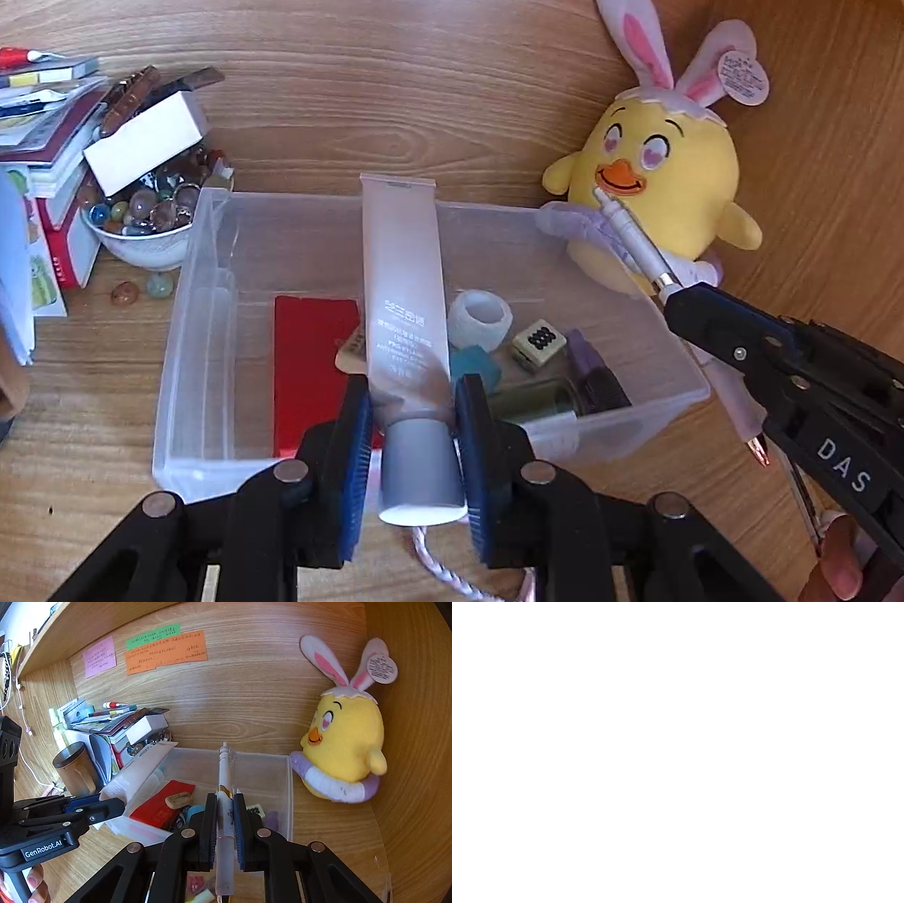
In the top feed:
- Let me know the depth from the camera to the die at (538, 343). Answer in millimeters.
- around 273 mm
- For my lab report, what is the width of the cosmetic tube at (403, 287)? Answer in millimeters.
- around 24 mm
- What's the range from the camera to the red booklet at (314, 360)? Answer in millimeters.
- around 230 mm
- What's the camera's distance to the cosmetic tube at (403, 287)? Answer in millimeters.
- around 140 mm
